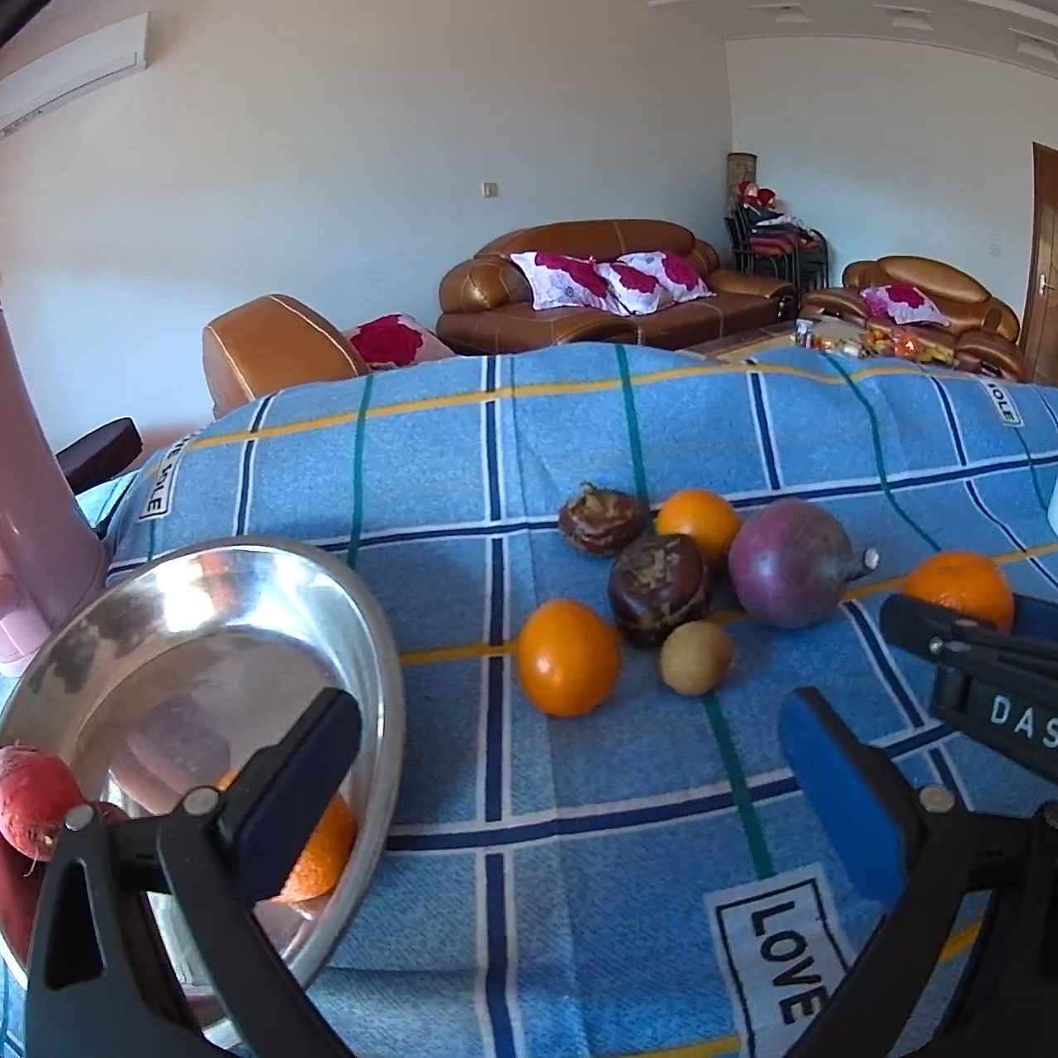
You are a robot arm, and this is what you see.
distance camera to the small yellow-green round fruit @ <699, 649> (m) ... 0.169
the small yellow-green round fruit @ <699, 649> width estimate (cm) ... 2.8
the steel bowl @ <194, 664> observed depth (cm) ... 19.1
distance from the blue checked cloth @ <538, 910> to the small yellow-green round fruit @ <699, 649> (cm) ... 10.1
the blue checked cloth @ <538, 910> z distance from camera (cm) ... 11.5
